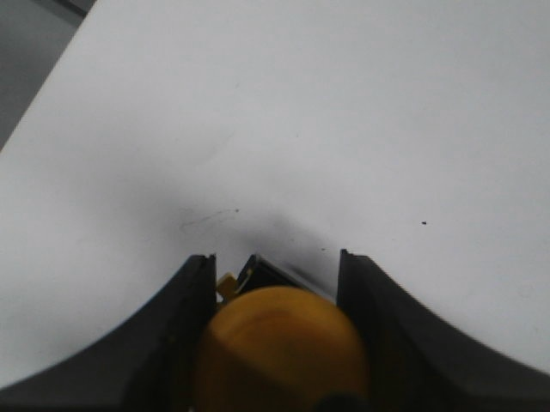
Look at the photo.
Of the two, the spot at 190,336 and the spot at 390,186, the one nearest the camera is the spot at 190,336.
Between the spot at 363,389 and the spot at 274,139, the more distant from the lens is the spot at 274,139.
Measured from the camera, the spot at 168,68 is 6.8 inches away.
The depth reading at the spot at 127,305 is 6.6 inches.
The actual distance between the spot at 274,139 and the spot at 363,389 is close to 4.3 inches.
